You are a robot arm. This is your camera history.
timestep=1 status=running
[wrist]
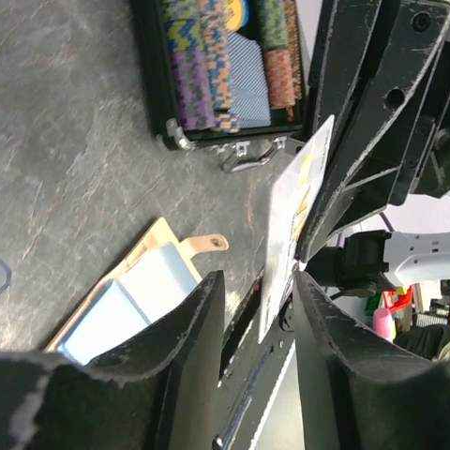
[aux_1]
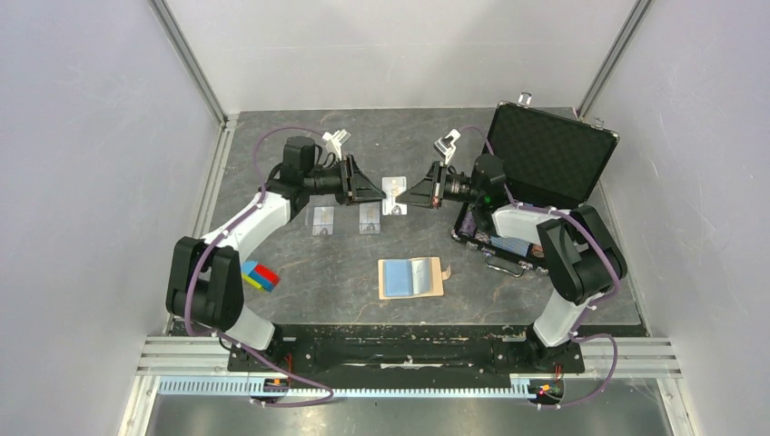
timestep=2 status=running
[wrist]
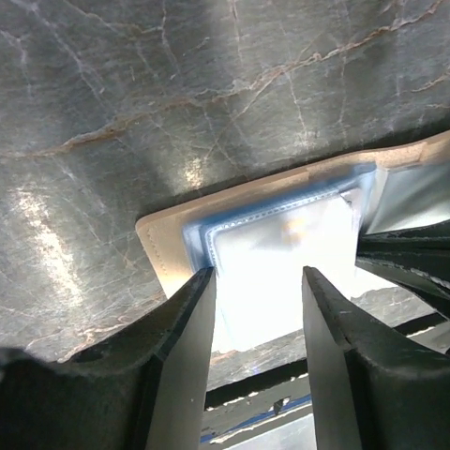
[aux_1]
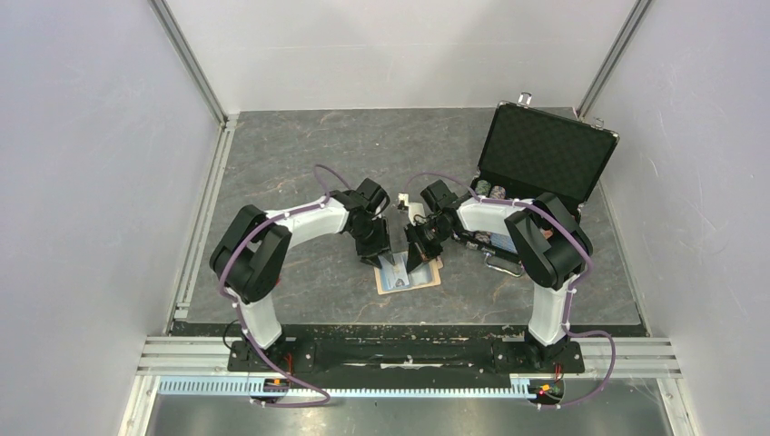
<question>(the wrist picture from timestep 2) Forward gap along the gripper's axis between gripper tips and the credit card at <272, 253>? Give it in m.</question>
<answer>about 0.007 meters</answer>
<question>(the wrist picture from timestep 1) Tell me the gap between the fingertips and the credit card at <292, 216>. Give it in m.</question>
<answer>about 0.026 meters</answer>
